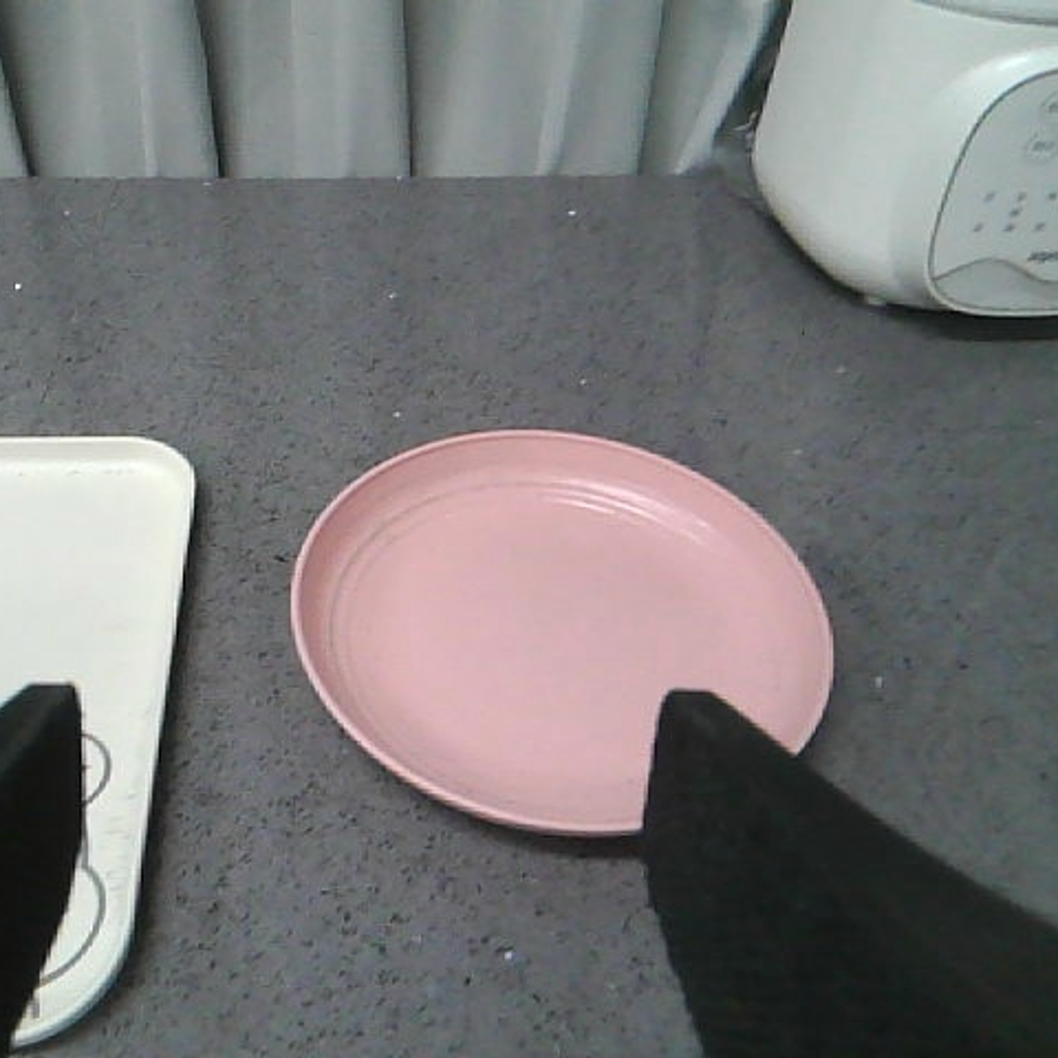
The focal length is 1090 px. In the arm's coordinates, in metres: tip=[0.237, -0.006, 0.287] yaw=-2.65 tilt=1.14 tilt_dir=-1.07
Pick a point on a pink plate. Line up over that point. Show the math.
Pink plate: pixel (510, 594)
Spot straight below the gripper: below the picture
Error right in the picture ≈ 0.058 m
Error up in the picture ≈ 0.214 m
Picture right, in the arm's axes = (cos(yaw), sin(yaw)) = (cos(-2.65), sin(-2.65)) = (-0.882, -0.472)
Picture up, in the arm's axes = (-sin(yaw), cos(yaw)) = (0.472, -0.882)
Move = error right × picture right + error up × picture up = 0.058 × (-0.882, -0.472) + 0.214 × (0.472, -0.882) = (0.050, -0.216) m
Target = tip + move = (0.237, -0.006) + (0.050, -0.216) = (0.287, -0.222) m
Distance to move = √(0.050² + (-0.216)²) = 0.222 m
Lined up already (within 0.02 m)? 0.222 ≥ 0.02, so no
